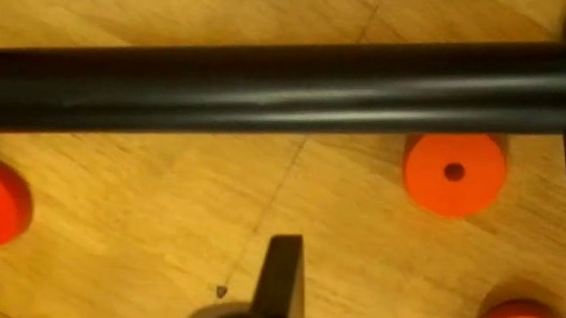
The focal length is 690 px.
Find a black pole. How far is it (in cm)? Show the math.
Pixel: (390, 88)
Opposite edges: (168, 48), (168, 131)
Size in the image = 131 - 48 = 83 px
Real size: about 2.6 cm
Depth = focal length * real size / size in the image = 690 * 2.6 / 83 = 21.6 cm
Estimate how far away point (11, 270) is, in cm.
29.0
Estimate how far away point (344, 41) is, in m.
0.24
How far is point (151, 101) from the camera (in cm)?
22.0
